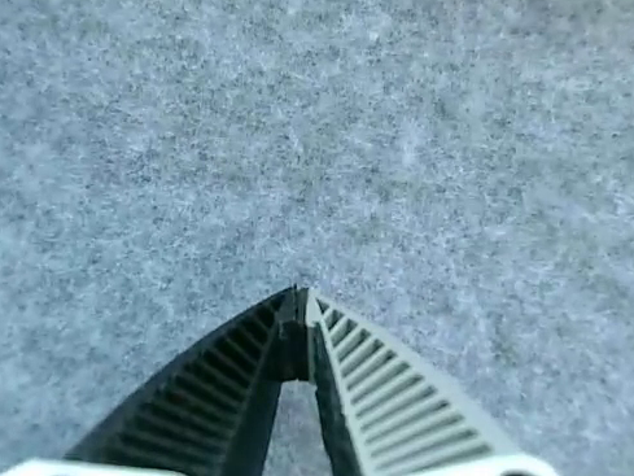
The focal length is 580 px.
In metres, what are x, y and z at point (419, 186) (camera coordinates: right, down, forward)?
(0.023, -0.012, 0.132)

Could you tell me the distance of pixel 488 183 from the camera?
0.132m

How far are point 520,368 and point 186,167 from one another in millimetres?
88

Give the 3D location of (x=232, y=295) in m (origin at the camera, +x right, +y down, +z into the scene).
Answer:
(-0.019, 0.013, 0.133)

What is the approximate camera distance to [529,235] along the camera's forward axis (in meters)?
0.132

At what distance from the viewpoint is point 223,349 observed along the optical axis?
0.108 m

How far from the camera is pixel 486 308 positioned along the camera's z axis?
0.132 m

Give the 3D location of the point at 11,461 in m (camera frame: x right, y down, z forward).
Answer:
(-0.068, 0.049, 0.133)

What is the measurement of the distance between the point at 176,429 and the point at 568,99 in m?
0.108

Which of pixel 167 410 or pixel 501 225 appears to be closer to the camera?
pixel 167 410

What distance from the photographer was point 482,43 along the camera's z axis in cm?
13.2

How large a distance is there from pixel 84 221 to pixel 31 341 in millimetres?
29

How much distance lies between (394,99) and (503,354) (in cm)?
6.3

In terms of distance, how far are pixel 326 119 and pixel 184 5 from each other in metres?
0.041

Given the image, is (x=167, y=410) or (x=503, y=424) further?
(x=503, y=424)

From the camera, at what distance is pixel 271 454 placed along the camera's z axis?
13.3cm

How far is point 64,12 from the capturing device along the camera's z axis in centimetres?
13.3

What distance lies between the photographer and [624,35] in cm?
13.2

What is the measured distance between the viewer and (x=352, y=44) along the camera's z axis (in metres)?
0.132
